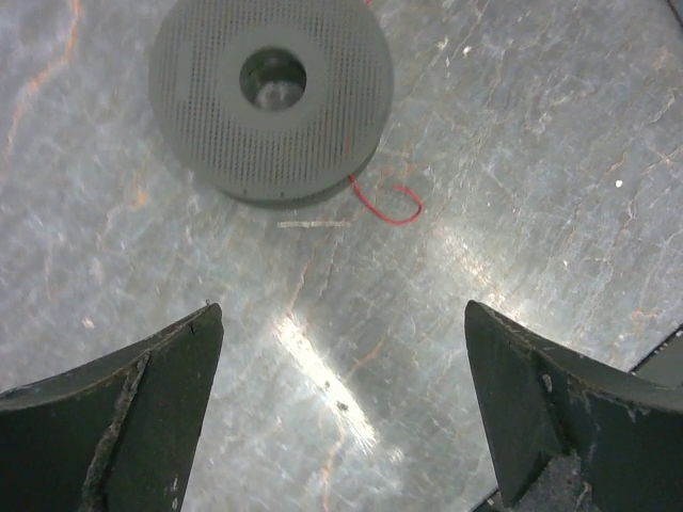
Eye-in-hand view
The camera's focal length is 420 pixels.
Straight-line distance, the spot at (278,274) to the table at (386,208): 0.123 metres.
The vector from the spot at (429,37) to the spot at (62,98) has a length of 0.361 metres.
Measured from the camera, the table at (386,208) is 0.408 metres away.
From the lens, the spot at (481,101) is about 0.414 metres away.
In the real scene, the spot at (53,17) and the spot at (481,101) are separated by 0.422 metres, point to point.
The spot at (162,169) and the spot at (575,261) are 0.415 metres apart.
In camera coordinates, the spot at (62,98) has a depth of 0.396 metres.
